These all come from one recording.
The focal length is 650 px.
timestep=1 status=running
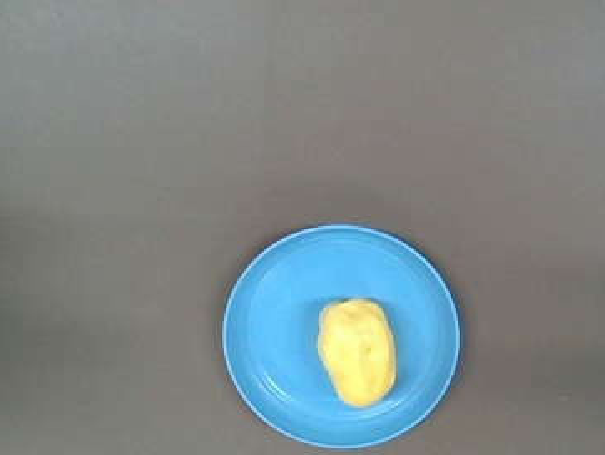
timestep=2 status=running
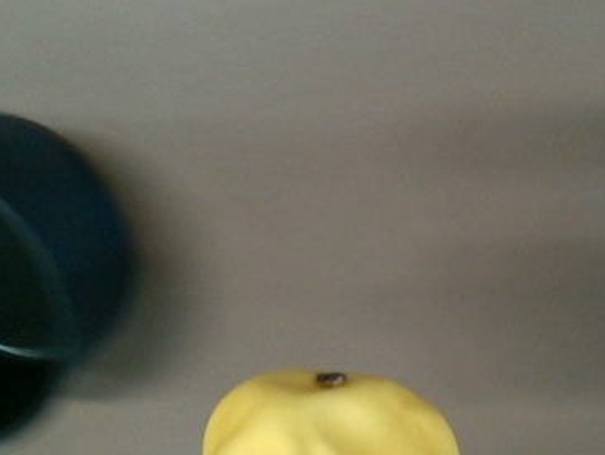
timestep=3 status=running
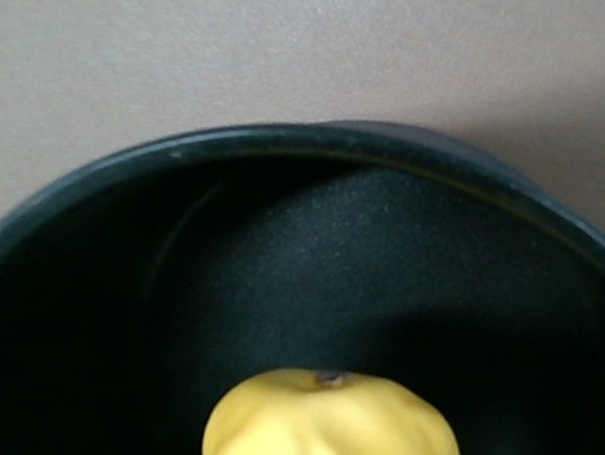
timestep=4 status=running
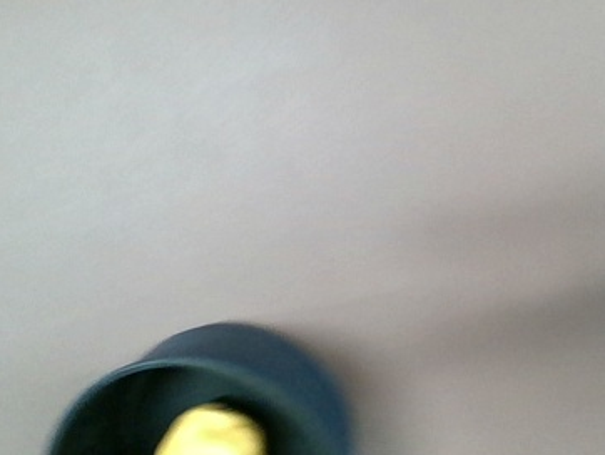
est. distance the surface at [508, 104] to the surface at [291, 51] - 5.2 inches
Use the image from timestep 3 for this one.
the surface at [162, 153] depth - 4.5 inches
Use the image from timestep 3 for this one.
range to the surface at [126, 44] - 7.9 inches
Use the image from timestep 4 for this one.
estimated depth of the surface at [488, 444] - 15.7 inches
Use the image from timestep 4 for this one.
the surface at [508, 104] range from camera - 14.5 inches
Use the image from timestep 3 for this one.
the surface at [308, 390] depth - 5.0 inches
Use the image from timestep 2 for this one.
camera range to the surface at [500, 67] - 12.2 inches
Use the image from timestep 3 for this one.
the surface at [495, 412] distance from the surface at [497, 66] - 4.1 inches
